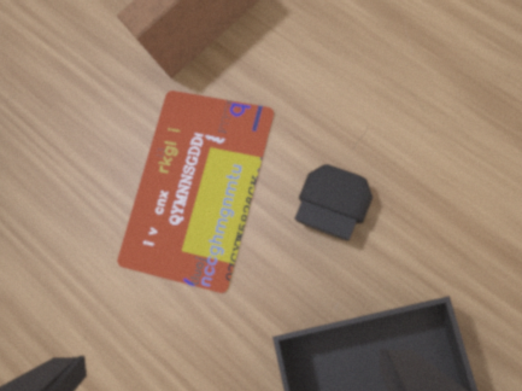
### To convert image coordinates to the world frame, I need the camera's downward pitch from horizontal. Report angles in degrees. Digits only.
72

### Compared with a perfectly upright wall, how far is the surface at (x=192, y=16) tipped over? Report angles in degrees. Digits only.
0

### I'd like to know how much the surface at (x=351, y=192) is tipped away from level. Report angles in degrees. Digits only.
1

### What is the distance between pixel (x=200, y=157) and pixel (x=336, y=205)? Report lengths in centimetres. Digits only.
6.9

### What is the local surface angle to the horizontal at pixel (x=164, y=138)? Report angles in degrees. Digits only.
0

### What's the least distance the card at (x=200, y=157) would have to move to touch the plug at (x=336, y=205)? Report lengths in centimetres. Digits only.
2.2

